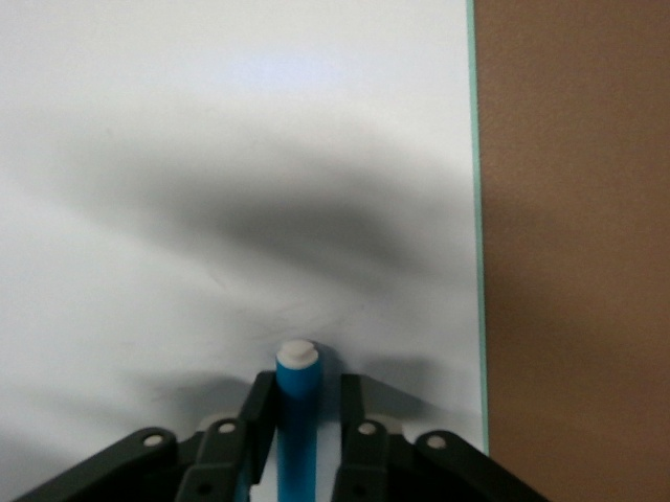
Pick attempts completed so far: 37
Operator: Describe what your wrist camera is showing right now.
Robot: A black two-fingered gripper has a blue cylindrical object with a white end between its fingers, in front of a shadowed white surface with a thin green edge and a brown area to the right.
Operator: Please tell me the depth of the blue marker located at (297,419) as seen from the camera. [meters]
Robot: 0.149
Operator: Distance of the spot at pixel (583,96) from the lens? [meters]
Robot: 0.140
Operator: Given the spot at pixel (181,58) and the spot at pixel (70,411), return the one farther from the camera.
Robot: spot at pixel (70,411)
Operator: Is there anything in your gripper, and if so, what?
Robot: Yes, a blue, marker-like cylinder with a white end is between the gripper's fingers.
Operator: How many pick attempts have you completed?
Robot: I have completed 37 pick attempts so far.
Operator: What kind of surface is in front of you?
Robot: It's a smooth white surface with a thin green edge, next to a plain brown area.
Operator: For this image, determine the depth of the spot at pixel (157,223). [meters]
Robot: 0.146
